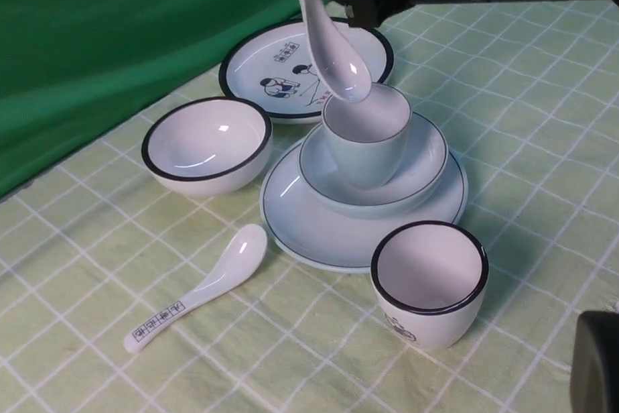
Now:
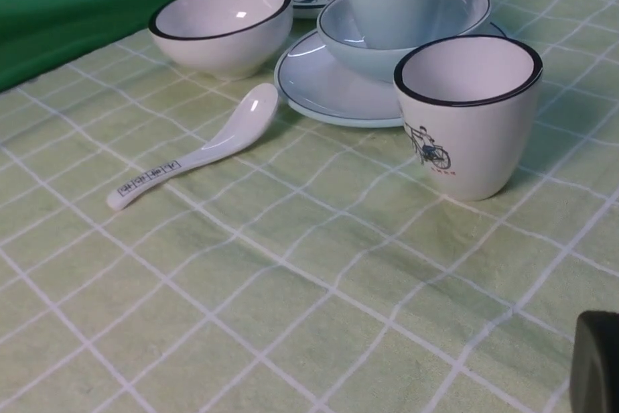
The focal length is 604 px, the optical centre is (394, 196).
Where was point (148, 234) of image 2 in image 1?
[164, 381]
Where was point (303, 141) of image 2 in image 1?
[288, 276]
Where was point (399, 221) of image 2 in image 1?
[374, 372]
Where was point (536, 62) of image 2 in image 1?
[483, 259]
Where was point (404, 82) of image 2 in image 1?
[379, 280]
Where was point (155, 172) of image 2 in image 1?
[163, 315]
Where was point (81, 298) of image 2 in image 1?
out of view
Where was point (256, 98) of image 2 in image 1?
[245, 241]
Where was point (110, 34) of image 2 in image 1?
[96, 130]
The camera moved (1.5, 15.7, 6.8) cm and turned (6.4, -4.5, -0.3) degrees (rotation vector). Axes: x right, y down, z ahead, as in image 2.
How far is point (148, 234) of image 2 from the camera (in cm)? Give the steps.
Same point in image 1: (164, 381)
Lens distortion: small
Without the rotation = (164, 381) rotated by (-6.4, 4.5, 0.3) degrees = (208, 450)
Parallax in y = 450 - 234 = 216 px
Pixels from centre = 450 - 196 = 254 px
Depth = (focal length · move down - pixels from centre · move ahead) / parallax = (604 · 15.7 - 254 · 6.8) / 216 = (9482.8 - 1727.2) / 216 = 7755.6 / 216 = 35.9 cm
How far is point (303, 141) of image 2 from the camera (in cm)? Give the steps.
Same point in image 1: (288, 276)
Lens distortion: small
Without the rotation = (288, 276) rotated by (-6.4, 4.5, 0.3) degrees = (334, 344)
Parallax in y = 344 - 141 = 203 px
Pixels from centre = 344 - 196 = 148 px
Depth = (focal length · move down - pixels from centre · move ahead) / parallax = (604 · 15.7 - 148 · 6.8) / 203 = (9482.8 - 1006.4) / 203 = 8476.4 / 203 = 41.8 cm
